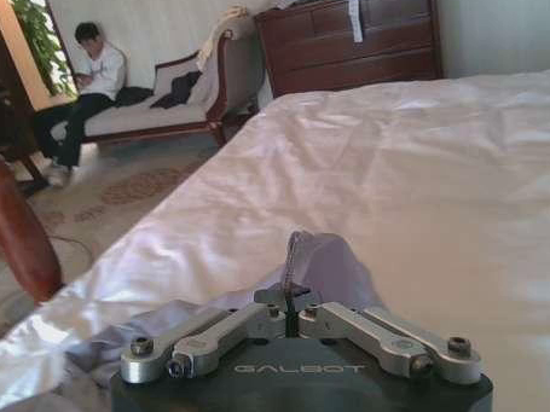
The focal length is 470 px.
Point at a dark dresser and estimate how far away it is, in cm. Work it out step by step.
Location: (312, 52)
Opposite edges: (265, 56), (438, 27)
Size in pixels = sqrt((438 - 265)**2 + (56 - 27)**2) = 175 px
Real size ~ 114.1 cm
Distance from the camera = focal length * real size / size in pixels = 470 * 114.1 / 175 = 306.4 cm
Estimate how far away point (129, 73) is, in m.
4.40
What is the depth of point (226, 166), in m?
1.29
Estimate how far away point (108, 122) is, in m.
3.81
